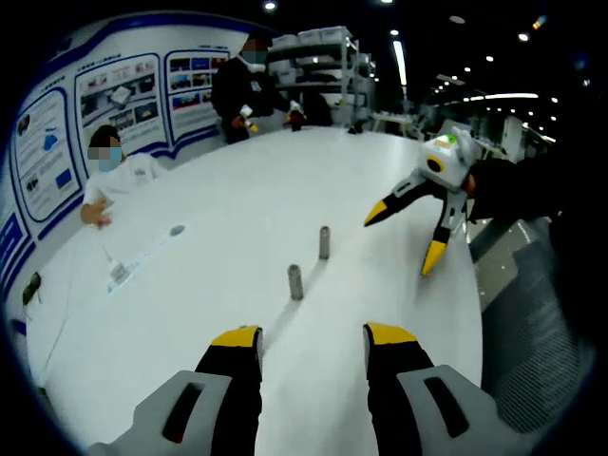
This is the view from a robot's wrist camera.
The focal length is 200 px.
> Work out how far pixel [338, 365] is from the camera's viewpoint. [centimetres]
18.2 centimetres
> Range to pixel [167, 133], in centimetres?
150.1 centimetres
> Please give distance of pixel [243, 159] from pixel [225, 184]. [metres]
0.286 metres
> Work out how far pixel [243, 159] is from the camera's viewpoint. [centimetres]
79.9 centimetres
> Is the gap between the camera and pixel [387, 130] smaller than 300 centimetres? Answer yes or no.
no
